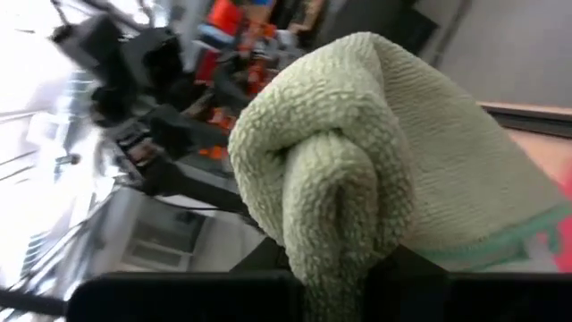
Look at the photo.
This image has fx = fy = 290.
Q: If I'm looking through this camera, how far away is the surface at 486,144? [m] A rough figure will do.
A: Estimated at 0.13 metres.
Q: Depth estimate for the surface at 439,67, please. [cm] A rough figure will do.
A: The camera is 179 centimetres from the surface at 439,67.
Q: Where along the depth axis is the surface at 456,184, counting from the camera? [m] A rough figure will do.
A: I'd say 0.13 metres.
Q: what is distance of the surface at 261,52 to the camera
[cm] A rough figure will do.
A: 217 centimetres from the camera.
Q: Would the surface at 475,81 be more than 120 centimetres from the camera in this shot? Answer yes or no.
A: Yes.
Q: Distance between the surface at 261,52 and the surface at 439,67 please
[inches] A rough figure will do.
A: About 48 inches.
